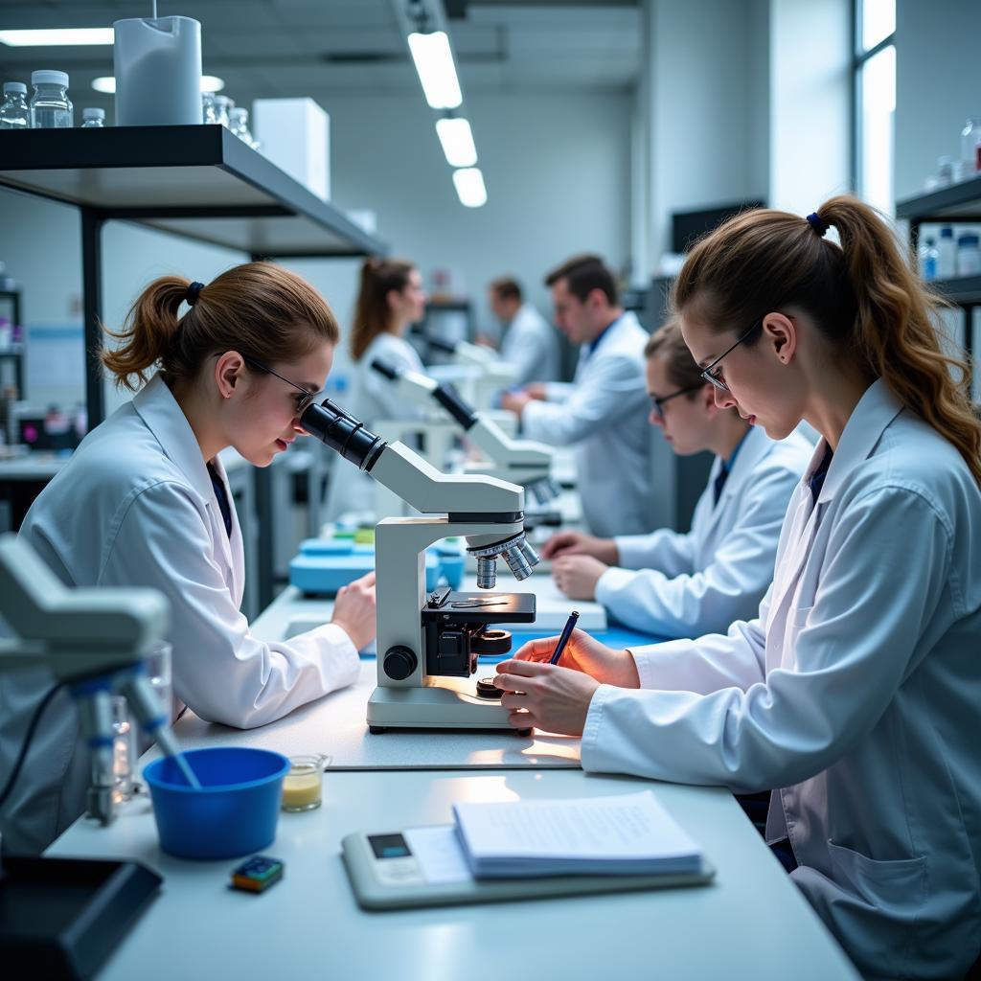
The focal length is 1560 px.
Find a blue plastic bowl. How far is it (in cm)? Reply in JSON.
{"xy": [217, 802], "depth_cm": 145.4}
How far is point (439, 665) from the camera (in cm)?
181.3
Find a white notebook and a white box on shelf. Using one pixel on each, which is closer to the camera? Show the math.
White notebook: pixel (575, 838), depth: about 146.6 cm
White box on shelf: pixel (295, 140), depth: about 288.0 cm
Compare the depths: 146.6 < 288.0
Closer: white notebook
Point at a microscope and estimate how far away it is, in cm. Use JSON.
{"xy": [444, 614], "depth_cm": 180.7}
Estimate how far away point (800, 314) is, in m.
1.73
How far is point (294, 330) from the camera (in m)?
1.90
